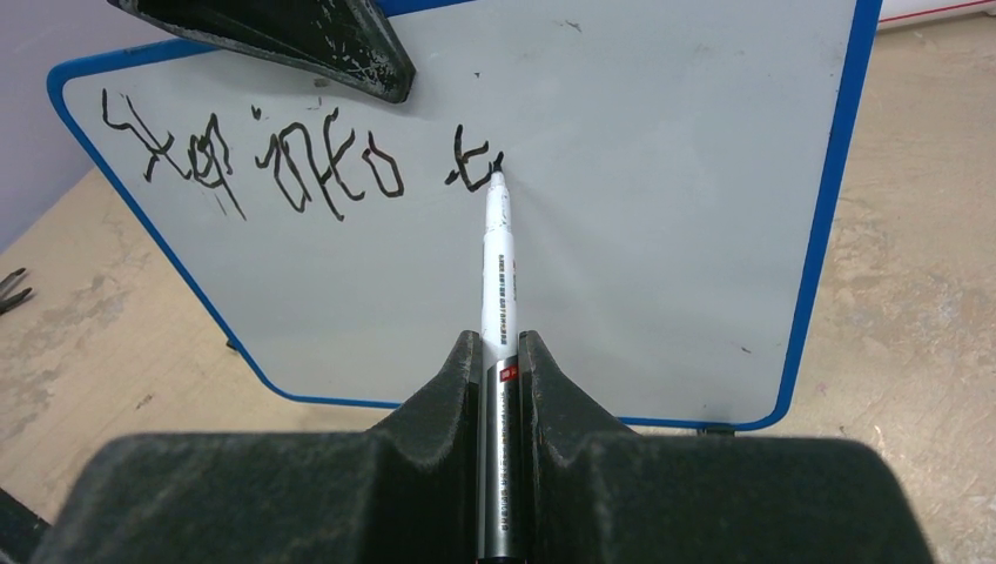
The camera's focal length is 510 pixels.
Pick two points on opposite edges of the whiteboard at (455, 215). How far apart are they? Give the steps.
Physical span ~ 29.0 cm
Opposite edges: (135, 215), (833, 215)
Span in the image = 833 - 135 = 698 px
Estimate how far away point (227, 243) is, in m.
0.233
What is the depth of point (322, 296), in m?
0.239
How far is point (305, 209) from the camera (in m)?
0.209
